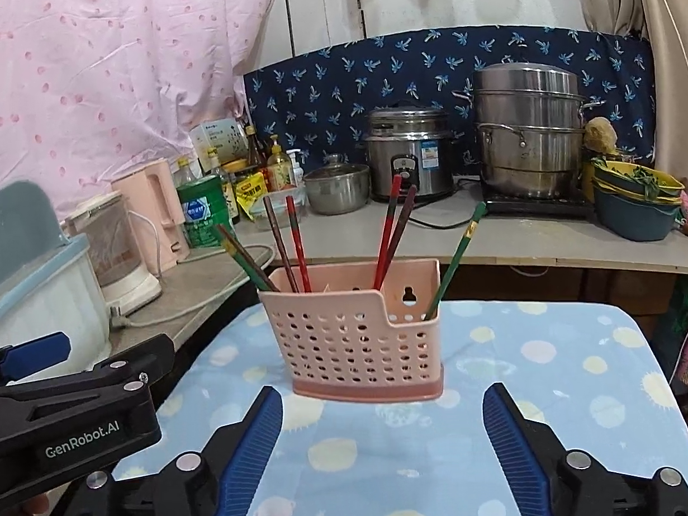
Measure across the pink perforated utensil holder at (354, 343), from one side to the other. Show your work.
Actual size ≈ 16.1 cm
Opposite edges: (348, 263), (355, 401)
Apparent size = √((355 − 348)² + (401 − 263)²) = 138 px
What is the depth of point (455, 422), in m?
0.354
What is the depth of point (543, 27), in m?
0.744
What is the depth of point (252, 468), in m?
0.082
